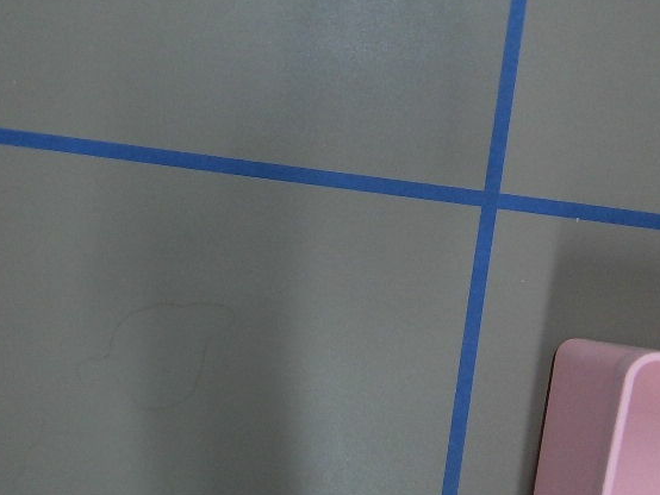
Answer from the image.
Question: I need the actual distance from pixel (564, 67) to pixel (542, 64), not the on-screen one. (Unit: centimetres) Format: JSON
Answer: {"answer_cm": 1.4}

Question: Check which of pixel (604, 363) and pixel (32, 186) is farther from the camera. Format: JSON
Answer: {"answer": "pixel (32, 186)"}

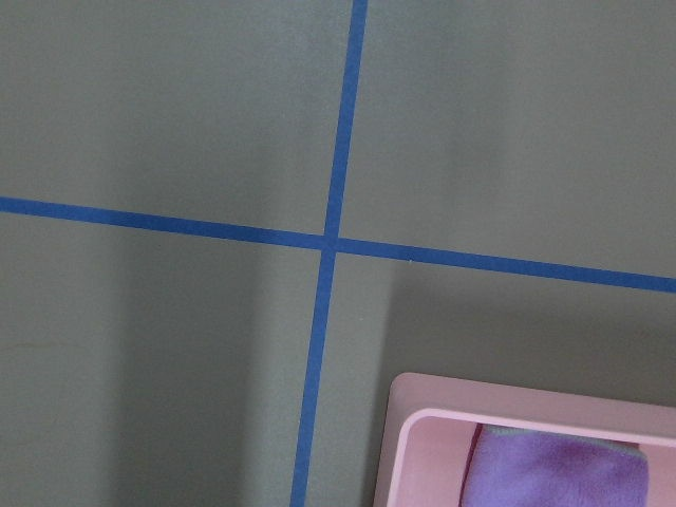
Question: I need the actual distance from pixel (168, 444) to pixel (200, 298), not the on-screen one. (Unit: centimetres) Format: JSON
Answer: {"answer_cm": 10.4}

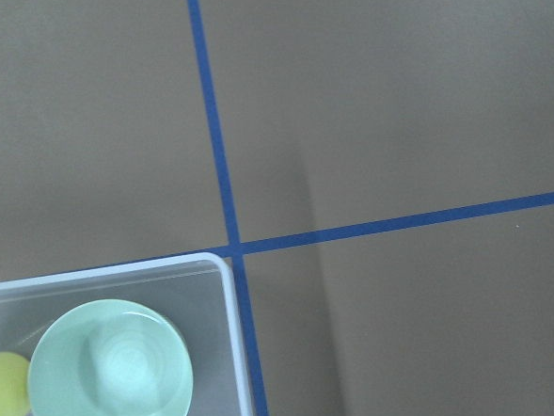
Question: I need the actual distance from pixel (443, 297) to pixel (430, 116), not the on-screen one. (Unit: centimetres) Format: JSON
Answer: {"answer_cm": 16.0}

